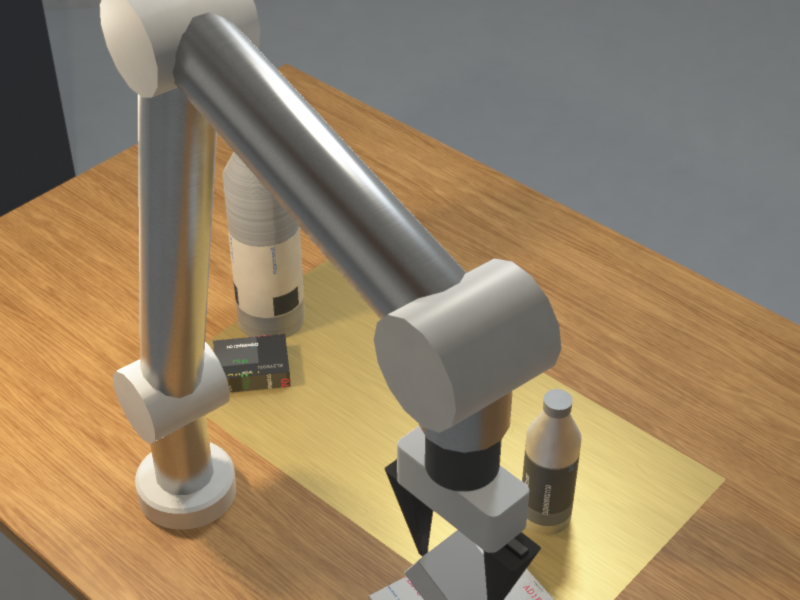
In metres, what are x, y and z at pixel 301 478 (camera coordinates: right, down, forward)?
(-0.114, 0.206, 1.553)

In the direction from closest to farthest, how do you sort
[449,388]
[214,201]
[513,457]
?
[449,388]
[513,457]
[214,201]

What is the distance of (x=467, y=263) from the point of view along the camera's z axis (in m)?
1.847

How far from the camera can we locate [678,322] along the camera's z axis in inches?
69.19

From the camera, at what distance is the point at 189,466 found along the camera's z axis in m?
1.463

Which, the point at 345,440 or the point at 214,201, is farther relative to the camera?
the point at 214,201

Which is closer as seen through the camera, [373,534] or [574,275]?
[373,534]

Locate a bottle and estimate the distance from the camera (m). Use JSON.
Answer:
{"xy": [262, 256], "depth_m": 1.636}

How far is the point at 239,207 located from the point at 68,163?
5.643ft

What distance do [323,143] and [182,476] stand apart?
63.4 centimetres

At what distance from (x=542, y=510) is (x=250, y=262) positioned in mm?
471

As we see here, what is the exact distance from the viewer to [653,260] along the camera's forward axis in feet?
6.080

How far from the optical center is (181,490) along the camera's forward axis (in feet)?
4.870

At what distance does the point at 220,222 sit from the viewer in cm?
191.5

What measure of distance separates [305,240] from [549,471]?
0.606m

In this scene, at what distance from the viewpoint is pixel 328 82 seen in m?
3.633

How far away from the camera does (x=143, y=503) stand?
4.898 ft

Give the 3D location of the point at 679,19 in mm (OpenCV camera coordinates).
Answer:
(808, -810, 3893)
